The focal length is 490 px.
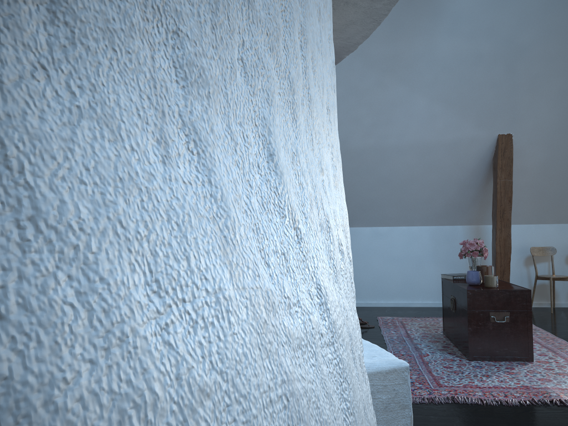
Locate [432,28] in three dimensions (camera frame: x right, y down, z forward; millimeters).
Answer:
(1337, -1660, 4414)

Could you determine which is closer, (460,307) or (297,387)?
(297,387)

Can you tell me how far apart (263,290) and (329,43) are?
46 centimetres

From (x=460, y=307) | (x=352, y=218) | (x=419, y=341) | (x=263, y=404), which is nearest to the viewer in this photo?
(x=263, y=404)

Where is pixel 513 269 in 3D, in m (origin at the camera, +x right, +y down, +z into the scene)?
(2.65, 0.65, 5.69)

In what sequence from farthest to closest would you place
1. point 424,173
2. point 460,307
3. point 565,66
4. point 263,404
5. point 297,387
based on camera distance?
point 424,173
point 565,66
point 460,307
point 297,387
point 263,404

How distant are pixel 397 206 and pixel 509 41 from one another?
2.05 meters

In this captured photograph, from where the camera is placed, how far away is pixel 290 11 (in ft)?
1.25

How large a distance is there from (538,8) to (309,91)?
15.4ft

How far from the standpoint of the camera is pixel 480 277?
3638mm

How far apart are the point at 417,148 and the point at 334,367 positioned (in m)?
5.13

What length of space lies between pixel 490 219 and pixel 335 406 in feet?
19.4

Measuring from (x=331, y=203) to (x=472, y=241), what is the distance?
393 cm

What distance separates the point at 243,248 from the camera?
0.23m

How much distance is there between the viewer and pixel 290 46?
1.23 feet

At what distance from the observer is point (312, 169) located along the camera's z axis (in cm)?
39

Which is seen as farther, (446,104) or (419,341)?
(446,104)

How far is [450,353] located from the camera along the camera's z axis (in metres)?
3.61

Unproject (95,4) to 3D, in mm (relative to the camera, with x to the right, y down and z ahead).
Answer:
(-69, -77, 181)

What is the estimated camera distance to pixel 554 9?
13.9 ft

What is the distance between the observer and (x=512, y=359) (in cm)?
336

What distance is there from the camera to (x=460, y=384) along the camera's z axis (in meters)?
2.88

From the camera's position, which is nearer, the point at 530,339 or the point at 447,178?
the point at 530,339
